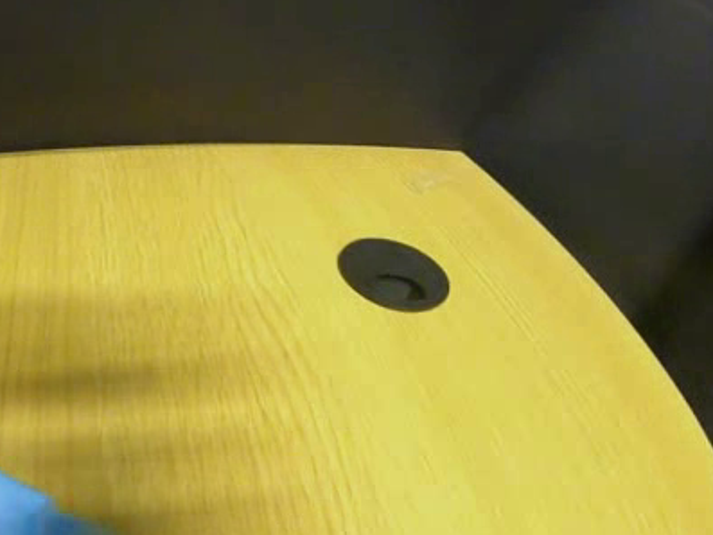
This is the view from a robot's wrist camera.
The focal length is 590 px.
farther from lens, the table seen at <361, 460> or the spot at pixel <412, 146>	spot at pixel <412, 146>
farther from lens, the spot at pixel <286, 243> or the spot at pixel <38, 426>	spot at pixel <286, 243>
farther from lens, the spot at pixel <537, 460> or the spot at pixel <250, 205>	spot at pixel <250, 205>
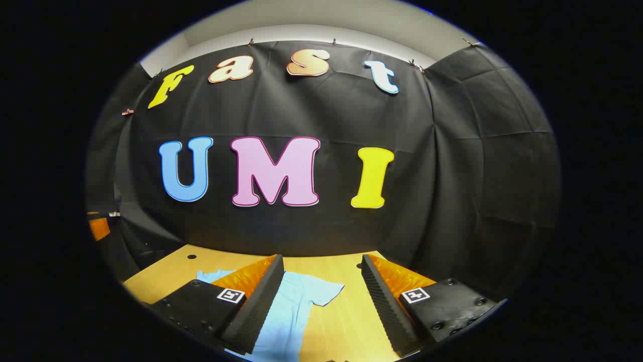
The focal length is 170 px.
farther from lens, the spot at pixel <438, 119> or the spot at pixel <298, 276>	spot at pixel <438, 119>
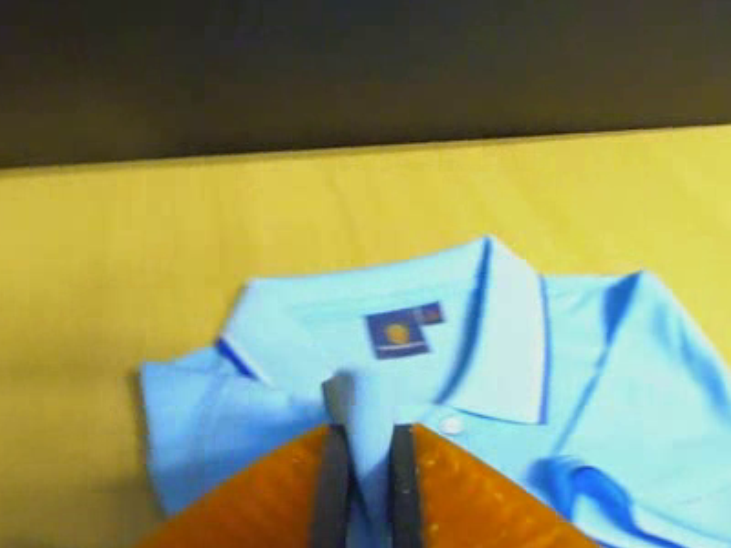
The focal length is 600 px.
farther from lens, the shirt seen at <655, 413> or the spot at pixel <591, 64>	spot at pixel <591, 64>
